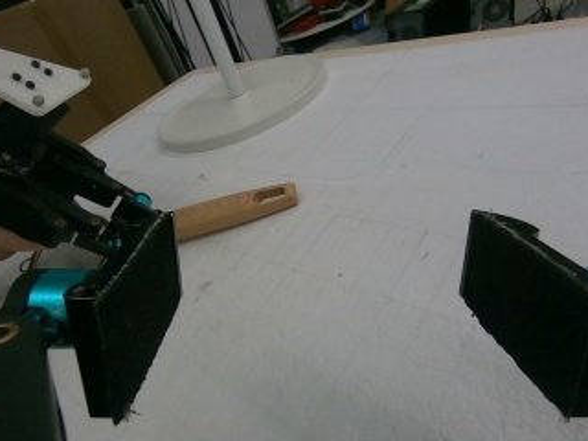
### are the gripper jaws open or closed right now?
open, nothing between them

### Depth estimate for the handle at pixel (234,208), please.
The depth is 270 mm.

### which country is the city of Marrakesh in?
Marrakesh is in Morocco.

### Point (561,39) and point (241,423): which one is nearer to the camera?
The nearer one is point (241,423).

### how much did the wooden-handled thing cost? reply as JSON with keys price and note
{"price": null, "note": "can't tell the price from a photo"}

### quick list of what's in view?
black gripper jaws, wooden handle, round white base with pole, white table surface, brown panel, background clutter

